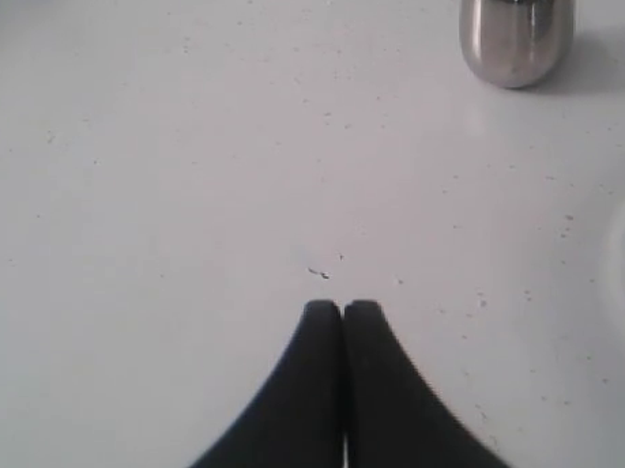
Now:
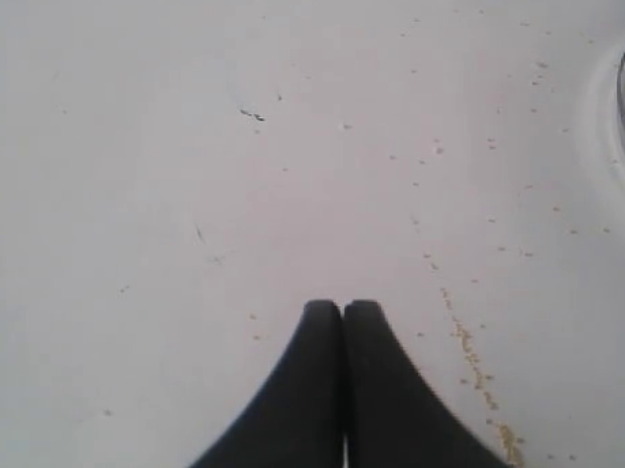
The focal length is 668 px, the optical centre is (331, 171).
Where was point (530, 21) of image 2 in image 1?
[555, 174]
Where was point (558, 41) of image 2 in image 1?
[582, 193]
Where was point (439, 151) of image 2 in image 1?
[482, 304]
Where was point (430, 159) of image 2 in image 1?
[475, 312]
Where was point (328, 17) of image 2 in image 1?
[379, 176]
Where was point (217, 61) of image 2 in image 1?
[286, 223]
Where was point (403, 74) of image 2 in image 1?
[446, 229]
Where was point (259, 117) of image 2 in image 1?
[324, 275]
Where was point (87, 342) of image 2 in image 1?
out of view
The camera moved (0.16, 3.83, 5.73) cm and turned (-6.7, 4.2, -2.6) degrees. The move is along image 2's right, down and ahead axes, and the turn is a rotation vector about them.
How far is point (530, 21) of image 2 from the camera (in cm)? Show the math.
Same point in image 1: (555, 174)
Lens distortion: small
Corrected for the turn = (555, 174) rotated by (6.7, -4.2, 2.6) degrees = (504, 105)
Disparity in y = 105 - 21 = 84 px
Pixels from centre = 105 - 171 = -66 px
Depth = (focal length * move down - pixels from centre * move ahead) / disparity = (668 * 3.83 - (-66) * 5.73) / 84 = (2558.44 - (-378.18)) / 84 = 2936.62 / 84 = 35.0 cm
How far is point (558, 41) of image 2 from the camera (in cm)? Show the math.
Same point in image 1: (582, 193)
Lens distortion: small
Corrected for the turn = (582, 193) rotated by (6.7, -4.2, 2.6) degrees = (528, 125)
Disparity in y = 125 - 41 = 84 px
Pixels from centre = 125 - 171 = -46 px
Depth = (focal length * move down - pixels from centre * move ahead) / disparity = (668 * 3.83 - (-46) * 5.73) / 84 = (2558.44 - (-263.58)) / 84 = 2822.02 / 84 = 33.6 cm
